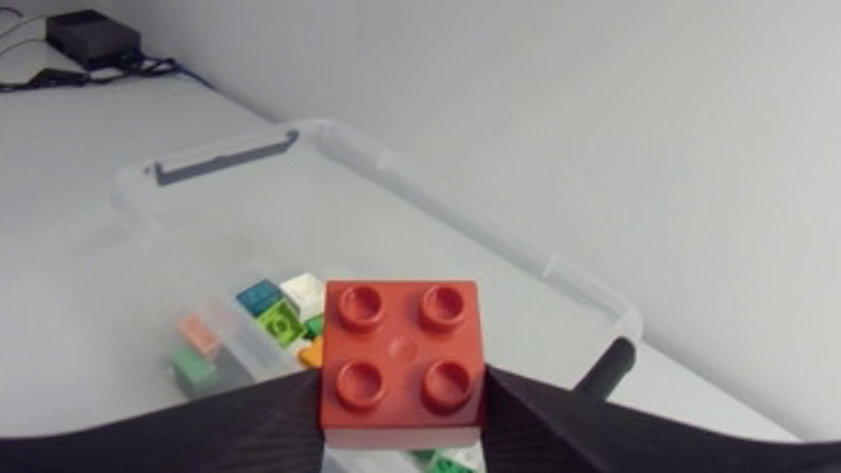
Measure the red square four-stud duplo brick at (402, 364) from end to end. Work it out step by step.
Physical size ≈ 3.2 cm
Edges: (402, 281), (402, 449)
Size in the image = 449 − 281 = 168 px
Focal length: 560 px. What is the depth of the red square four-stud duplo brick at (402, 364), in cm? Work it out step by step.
Distance = focal length × physical size / size in the image = 560 × 3.2 / 168 = 10.7 cm
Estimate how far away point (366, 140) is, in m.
0.404
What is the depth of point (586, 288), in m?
0.315
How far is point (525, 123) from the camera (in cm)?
58.3
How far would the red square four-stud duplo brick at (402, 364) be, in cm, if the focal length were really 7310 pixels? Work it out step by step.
Distance = focal length × physical size / size in the image = 7310 × 3.2 / 168 = 139.2 cm
